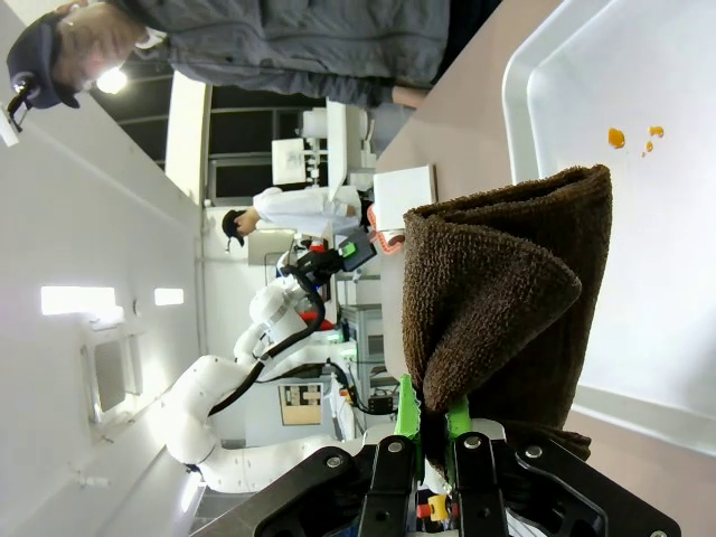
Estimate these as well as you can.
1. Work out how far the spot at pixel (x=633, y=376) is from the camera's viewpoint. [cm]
26.3 cm, roughly.
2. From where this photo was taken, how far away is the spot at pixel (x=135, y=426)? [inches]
Looks like 115.0 in.
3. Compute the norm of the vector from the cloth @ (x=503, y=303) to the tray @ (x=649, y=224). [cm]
The distance is about 23.3 cm.
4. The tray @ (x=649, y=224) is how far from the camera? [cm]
24.6 cm.
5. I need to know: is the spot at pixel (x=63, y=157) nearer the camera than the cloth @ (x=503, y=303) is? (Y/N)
N
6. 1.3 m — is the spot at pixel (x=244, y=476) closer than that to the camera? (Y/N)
Y
